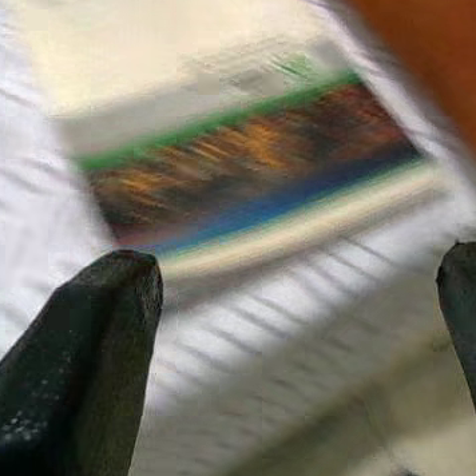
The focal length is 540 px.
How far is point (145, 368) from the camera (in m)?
0.10
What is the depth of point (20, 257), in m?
0.28
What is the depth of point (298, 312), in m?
0.30
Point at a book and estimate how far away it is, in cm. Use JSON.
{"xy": [227, 137], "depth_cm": 32.9}
